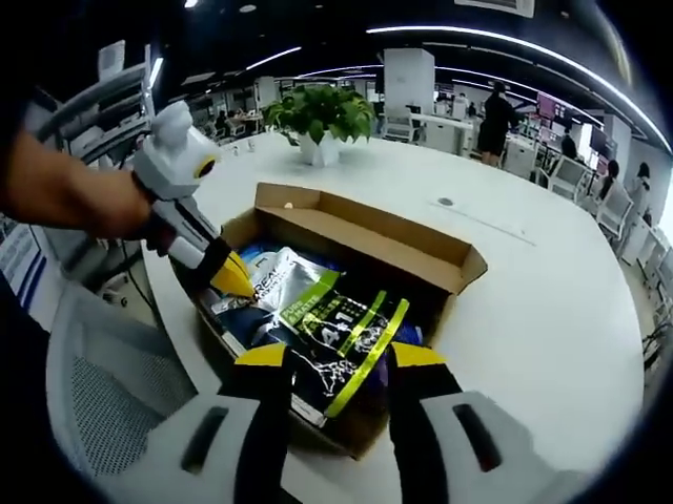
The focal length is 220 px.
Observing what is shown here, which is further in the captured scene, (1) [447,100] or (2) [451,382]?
(1) [447,100]

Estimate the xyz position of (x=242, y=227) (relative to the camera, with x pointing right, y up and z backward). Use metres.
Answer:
(-0.141, 0.031, -0.307)

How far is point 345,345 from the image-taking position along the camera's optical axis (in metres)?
0.161

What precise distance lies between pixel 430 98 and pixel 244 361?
5913 mm

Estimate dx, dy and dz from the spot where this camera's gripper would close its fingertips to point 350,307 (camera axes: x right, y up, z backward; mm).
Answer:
(1, 3, -65)

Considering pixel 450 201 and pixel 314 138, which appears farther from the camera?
pixel 314 138

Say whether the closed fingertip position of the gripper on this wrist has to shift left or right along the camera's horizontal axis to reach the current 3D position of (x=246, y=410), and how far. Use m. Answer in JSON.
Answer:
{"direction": "left", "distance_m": 0.039}

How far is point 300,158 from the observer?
0.850 meters

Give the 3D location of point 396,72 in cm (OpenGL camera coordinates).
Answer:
(149.5, 440.2, -410.7)

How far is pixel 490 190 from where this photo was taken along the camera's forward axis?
569 mm

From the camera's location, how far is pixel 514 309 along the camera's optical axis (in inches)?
9.44

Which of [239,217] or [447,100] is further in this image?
[447,100]

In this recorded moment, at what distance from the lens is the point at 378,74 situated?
4.540 metres

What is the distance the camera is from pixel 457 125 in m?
2.407

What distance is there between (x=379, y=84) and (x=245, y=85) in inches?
158.92

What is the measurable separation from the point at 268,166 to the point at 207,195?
10.83 inches

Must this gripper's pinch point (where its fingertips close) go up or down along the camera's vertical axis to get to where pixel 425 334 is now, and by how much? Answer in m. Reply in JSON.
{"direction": "down", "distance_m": 0.027}

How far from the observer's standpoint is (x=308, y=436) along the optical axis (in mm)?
152

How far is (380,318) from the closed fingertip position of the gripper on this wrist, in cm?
5.9

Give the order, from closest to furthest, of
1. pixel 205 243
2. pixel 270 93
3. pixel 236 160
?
pixel 205 243, pixel 236 160, pixel 270 93

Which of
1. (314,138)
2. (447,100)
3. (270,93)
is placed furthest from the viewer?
(270,93)

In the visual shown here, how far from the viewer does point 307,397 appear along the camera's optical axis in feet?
0.430

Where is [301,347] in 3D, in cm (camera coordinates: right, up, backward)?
(-2.9, -7.9, -16.3)

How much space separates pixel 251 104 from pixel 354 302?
7.484 meters

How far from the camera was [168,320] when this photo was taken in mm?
255

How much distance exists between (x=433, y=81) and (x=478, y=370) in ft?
19.533
